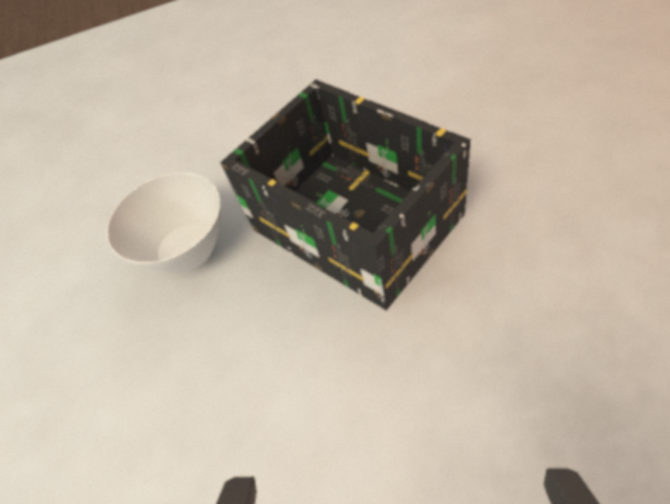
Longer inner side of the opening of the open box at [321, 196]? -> about 12 centimetres
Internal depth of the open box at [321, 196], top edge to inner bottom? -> about 7 centimetres
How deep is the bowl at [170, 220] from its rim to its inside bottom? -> about 4 centimetres
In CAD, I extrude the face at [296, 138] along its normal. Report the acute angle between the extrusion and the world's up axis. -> about 90°
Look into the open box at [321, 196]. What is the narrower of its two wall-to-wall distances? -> about 9 centimetres
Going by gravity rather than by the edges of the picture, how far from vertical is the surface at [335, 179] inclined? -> about 90°
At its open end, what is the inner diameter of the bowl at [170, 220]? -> about 9 centimetres
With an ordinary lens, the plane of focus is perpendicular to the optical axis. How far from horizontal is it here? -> about 38°
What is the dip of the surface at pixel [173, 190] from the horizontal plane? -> about 66°
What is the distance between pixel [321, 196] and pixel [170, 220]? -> about 13 centimetres
